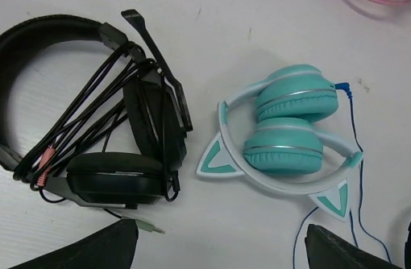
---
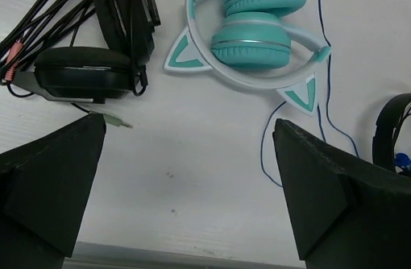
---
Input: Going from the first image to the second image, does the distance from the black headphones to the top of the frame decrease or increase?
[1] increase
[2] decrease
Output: [2] decrease
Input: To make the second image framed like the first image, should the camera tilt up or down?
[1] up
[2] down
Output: [1] up
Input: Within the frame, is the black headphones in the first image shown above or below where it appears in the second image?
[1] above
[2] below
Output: [2] below
